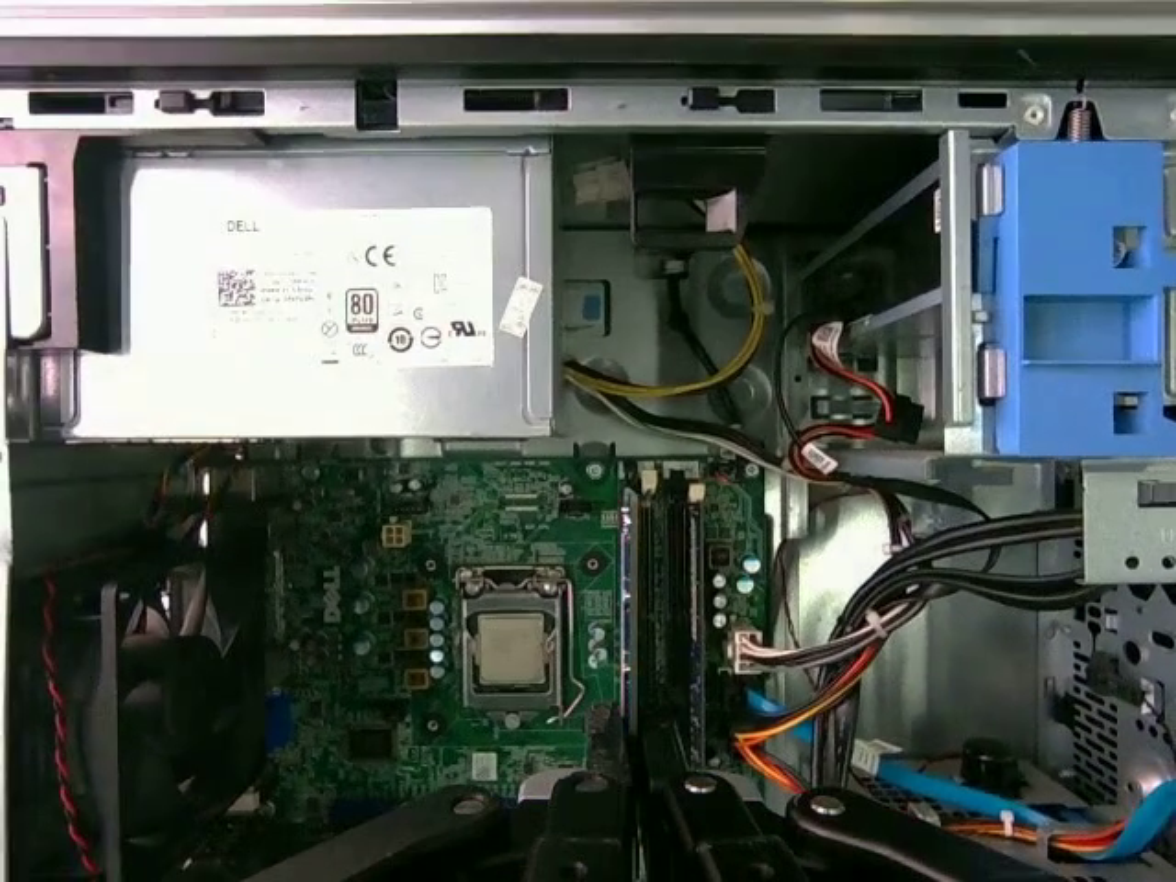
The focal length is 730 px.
End to end, the white paper label near [361, 289] spans about 7.6 cm.
The physical width of the white paper label near [361, 289] comes out to 4.1 cm.
The distance between the lens and the white paper label near [361, 289] is 19.6 cm.
